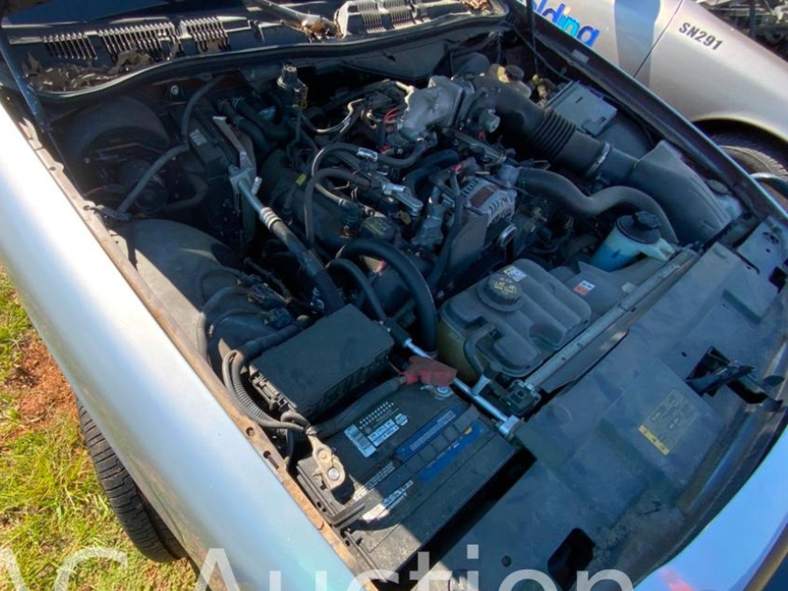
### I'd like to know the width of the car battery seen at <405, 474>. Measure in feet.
0.8

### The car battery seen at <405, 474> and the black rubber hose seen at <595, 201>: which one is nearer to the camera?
car battery

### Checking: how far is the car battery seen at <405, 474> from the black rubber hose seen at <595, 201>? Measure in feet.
2.8

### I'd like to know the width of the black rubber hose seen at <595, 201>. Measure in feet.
0.2

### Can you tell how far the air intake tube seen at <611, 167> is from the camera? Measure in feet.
5.1

